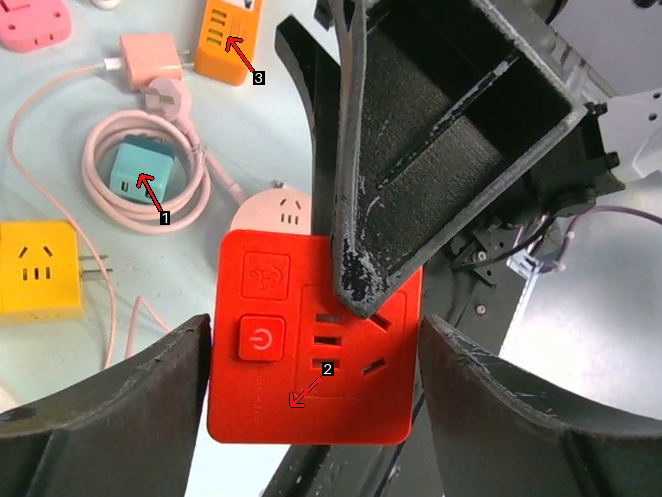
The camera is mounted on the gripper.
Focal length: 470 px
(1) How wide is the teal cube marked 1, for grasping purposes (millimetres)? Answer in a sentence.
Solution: The teal cube marked 1 is roughly 42 mm across.
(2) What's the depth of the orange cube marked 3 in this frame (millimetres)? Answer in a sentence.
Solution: The camera sees the orange cube marked 3 at a depth of 421 mm.
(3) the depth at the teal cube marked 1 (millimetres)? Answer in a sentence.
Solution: The teal cube marked 1 has a depth from the camera of 360 mm.
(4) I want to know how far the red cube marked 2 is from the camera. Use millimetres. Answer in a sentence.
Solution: In this image, the depth of the red cube marked 2 is roughly 130 mm.
